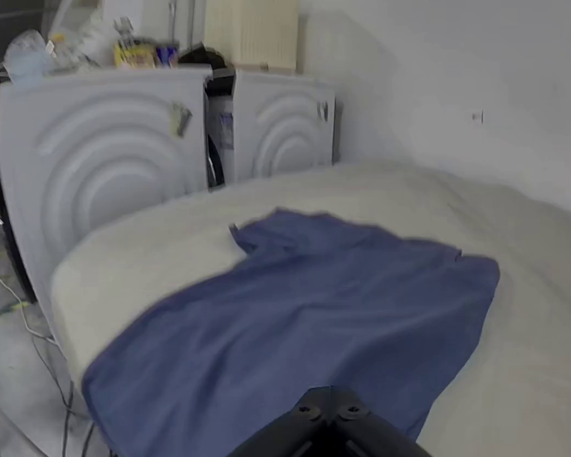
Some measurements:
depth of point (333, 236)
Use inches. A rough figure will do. around 19 inches
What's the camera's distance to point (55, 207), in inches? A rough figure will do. around 23 inches
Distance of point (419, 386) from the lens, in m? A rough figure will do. around 0.21 meters
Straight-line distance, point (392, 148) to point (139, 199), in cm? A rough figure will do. around 103 centimeters
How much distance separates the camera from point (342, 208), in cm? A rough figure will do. around 62 centimeters
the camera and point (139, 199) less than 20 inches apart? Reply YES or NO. NO
